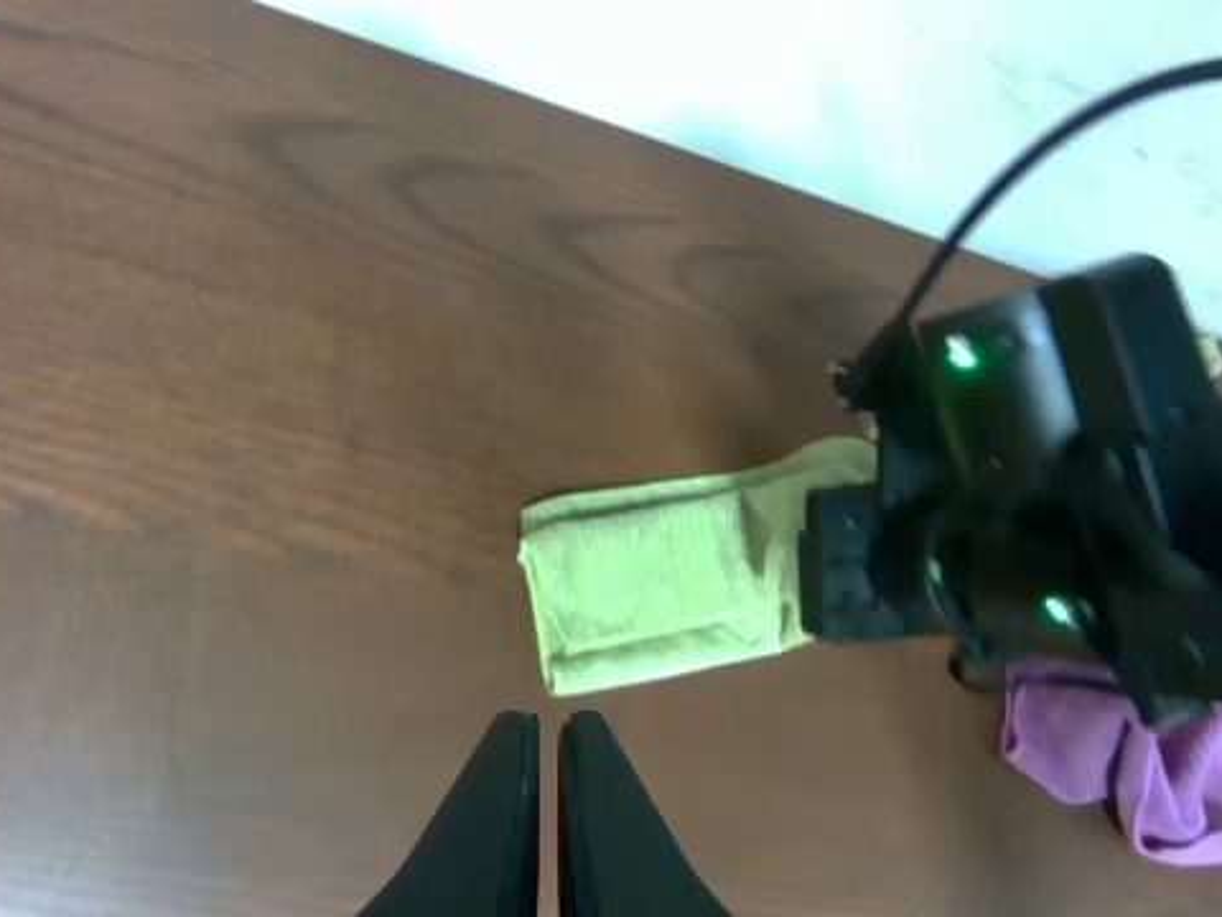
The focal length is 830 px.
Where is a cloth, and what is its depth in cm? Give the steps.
Location: (658, 561)
Endpoints: (691, 479), (730, 663)
Apparent size = √((730 − 691)² + (663 − 479)²) = 188 px
Real size ≈ 11.9 cm
Distance from the camera = focal length × real size / apparent size = 830 × 11.9 / 188 = 52.5 cm
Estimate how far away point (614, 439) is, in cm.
53.9
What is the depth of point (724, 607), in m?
0.52
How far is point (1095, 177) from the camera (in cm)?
63.4
